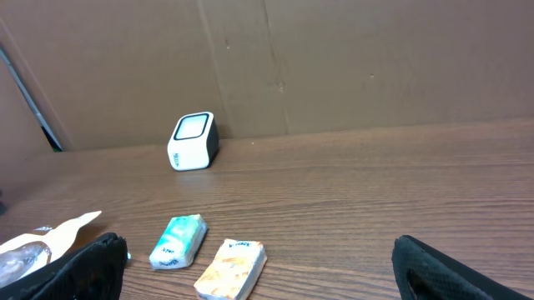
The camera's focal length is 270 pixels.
Q1. How much approach distance remains between the fingertips and the packet @ (229, 278), in cm? Number only.
A1. 12.7

Q2. Vertical offset of the packet @ (229, 278) w.r.t. gripper axis, tool frame. (Unit: cm)
A2. down: 16.8

Q3. Where does the packet @ (229, 278) sit laterally compared with the fingertips, in cm?
A3. left: 3.8

